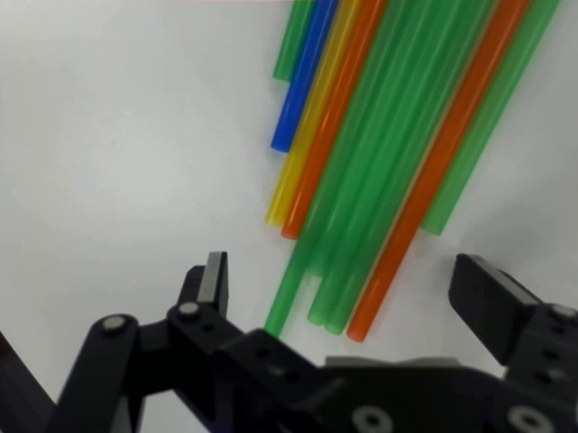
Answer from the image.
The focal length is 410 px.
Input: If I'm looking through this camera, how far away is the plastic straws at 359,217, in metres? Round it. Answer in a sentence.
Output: Seen from the camera, the plastic straws at 359,217 lies at a depth of 0.16 metres.
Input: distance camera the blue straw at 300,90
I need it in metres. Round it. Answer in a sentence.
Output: Seen from the camera, the blue straw at 300,90 lies at a depth of 0.16 metres.
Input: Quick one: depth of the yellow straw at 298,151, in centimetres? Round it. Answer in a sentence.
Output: The yellow straw at 298,151 sits 16 centimetres from the camera.
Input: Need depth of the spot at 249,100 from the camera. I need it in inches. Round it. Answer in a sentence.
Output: The z-distance from the camera to the spot at 249,100 is 7 inches.
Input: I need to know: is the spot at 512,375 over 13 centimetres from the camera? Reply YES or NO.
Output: NO.
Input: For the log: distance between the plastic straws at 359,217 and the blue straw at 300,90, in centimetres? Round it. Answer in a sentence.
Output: A string stretched from the plastic straws at 359,217 to the blue straw at 300,90 would measure 5 centimetres.
